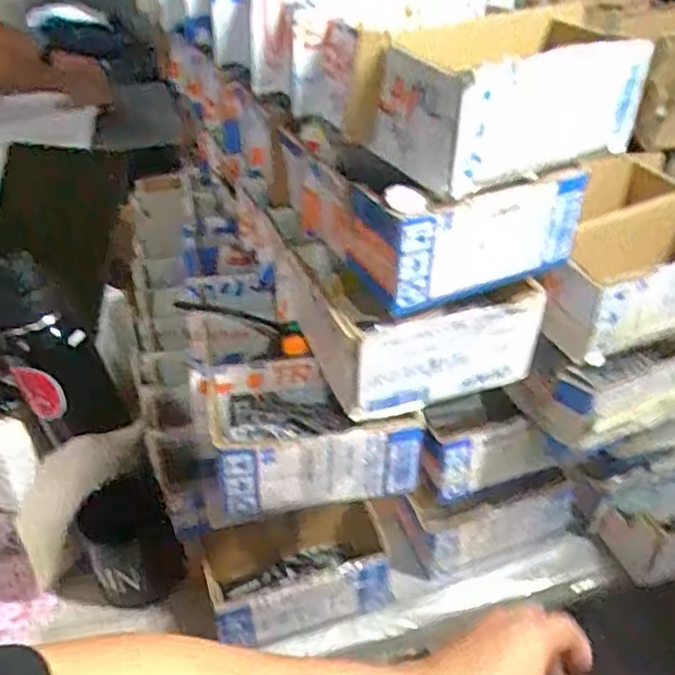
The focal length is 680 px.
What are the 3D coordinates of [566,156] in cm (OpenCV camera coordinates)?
(15.1, -11.9, 44.8)

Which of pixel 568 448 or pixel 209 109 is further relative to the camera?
pixel 209 109

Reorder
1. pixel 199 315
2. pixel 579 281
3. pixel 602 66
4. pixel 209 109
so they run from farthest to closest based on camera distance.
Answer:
pixel 209 109 → pixel 199 315 → pixel 579 281 → pixel 602 66

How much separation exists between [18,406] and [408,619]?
450 mm

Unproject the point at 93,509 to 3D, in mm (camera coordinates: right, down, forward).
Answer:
(-225, 159, 626)

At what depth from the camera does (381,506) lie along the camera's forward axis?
695 mm

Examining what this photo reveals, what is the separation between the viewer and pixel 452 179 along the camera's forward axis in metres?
0.407

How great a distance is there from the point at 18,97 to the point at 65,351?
4.475 feet

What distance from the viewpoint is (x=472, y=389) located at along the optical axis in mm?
525

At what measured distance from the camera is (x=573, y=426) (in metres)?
0.532

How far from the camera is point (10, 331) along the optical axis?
62.9 centimetres

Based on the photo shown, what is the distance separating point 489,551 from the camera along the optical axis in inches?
26.33

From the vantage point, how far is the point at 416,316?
0.470 meters

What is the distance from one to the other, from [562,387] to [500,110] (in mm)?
233

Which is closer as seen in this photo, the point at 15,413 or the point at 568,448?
the point at 568,448

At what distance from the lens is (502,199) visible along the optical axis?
0.433m

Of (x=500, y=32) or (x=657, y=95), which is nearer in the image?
(x=500, y=32)

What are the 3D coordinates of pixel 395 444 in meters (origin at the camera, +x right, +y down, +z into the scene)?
(0.043, 0.079, 0.499)

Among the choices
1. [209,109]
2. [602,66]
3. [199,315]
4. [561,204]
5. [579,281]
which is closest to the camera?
[602,66]

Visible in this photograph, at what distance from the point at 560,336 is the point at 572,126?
0.611 ft

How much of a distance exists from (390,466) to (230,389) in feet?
0.474

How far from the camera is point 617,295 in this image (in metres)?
0.492

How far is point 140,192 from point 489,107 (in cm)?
66.6
